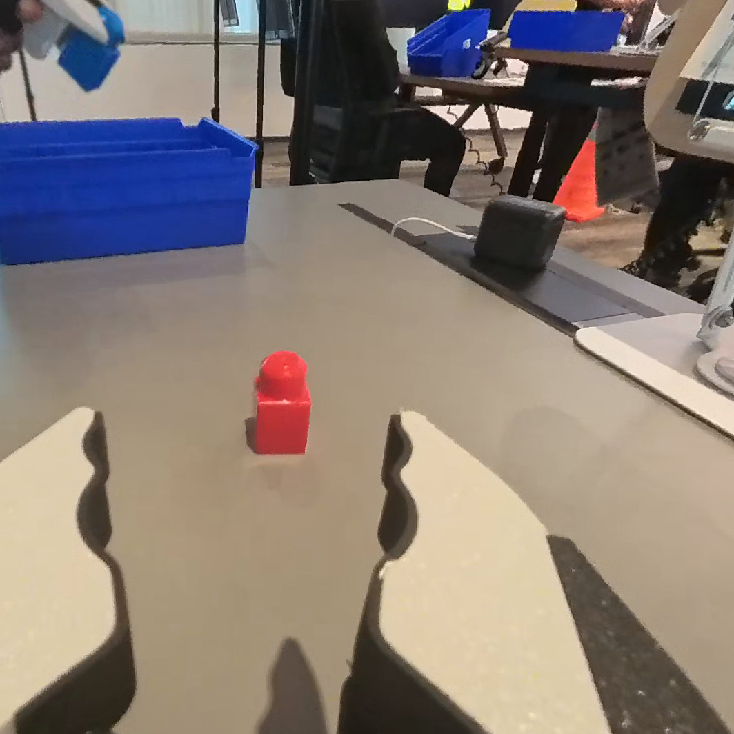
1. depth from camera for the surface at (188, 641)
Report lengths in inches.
Approximately 8.3 in.
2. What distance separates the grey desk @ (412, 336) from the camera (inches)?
Approximately 19.7 in.
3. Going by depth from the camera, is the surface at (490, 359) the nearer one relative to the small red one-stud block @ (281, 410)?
No.
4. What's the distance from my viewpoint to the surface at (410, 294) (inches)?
Approximately 22.9 in.
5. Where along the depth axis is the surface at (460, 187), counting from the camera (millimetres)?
Approximately 4445 mm.
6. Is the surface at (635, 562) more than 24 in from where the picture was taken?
No.
